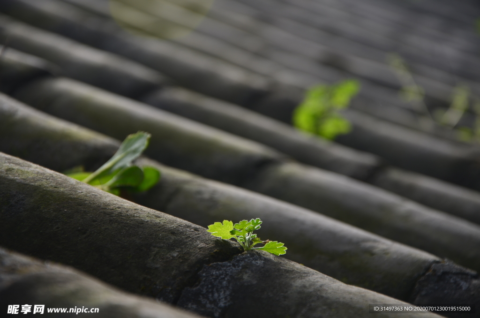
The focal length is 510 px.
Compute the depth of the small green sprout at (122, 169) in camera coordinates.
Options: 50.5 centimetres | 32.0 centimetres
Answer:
50.5 centimetres
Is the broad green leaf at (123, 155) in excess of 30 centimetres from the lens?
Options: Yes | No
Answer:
Yes
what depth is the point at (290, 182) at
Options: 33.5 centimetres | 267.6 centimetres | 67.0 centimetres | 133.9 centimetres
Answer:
67.0 centimetres
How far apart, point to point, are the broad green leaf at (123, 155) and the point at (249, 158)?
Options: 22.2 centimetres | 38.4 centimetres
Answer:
22.2 centimetres
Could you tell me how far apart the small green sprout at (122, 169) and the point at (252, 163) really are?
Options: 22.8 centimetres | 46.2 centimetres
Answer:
22.8 centimetres
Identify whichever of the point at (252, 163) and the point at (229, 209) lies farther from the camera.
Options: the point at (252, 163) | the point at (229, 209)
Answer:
the point at (252, 163)
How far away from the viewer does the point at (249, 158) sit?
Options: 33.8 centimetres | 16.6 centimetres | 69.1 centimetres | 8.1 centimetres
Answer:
69.1 centimetres
